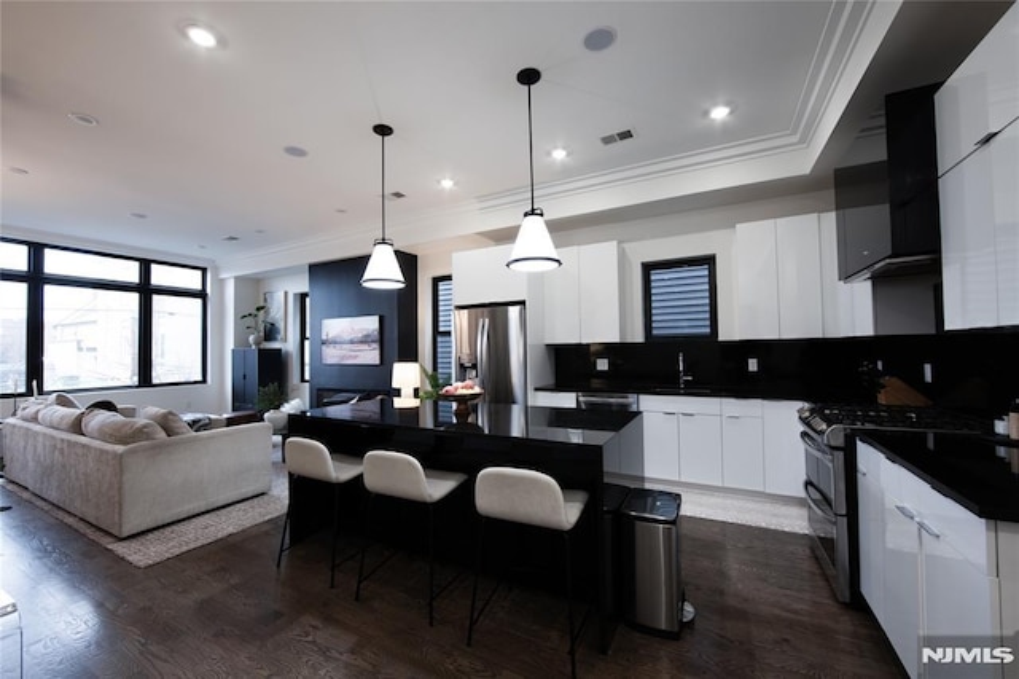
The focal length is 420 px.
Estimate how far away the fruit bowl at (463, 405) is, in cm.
267.2
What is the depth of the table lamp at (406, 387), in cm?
343.8
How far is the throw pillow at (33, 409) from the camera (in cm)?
432.0
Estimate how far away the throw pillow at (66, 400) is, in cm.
484.4
